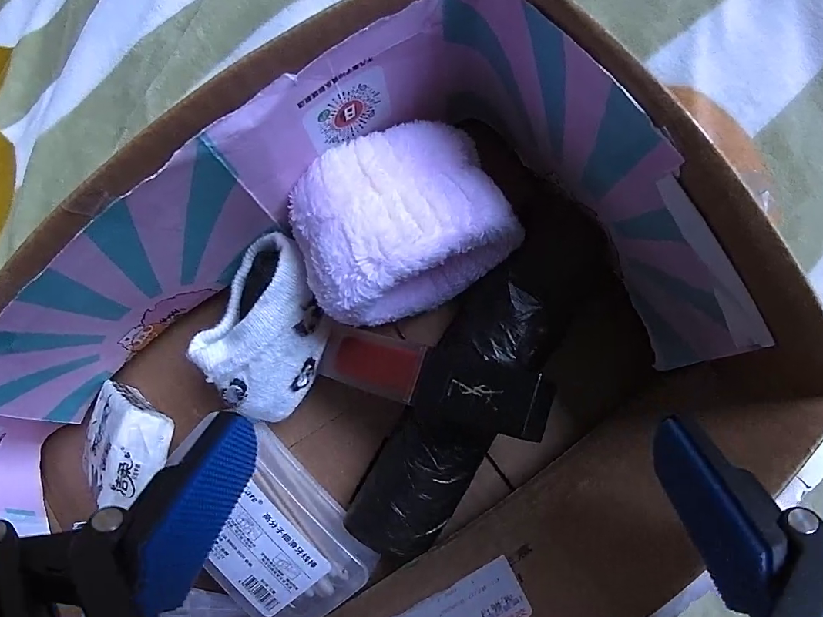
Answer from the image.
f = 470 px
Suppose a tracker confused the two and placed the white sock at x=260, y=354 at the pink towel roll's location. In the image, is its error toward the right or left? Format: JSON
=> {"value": "right"}
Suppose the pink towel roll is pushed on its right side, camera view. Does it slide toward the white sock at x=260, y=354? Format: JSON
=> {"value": "yes"}
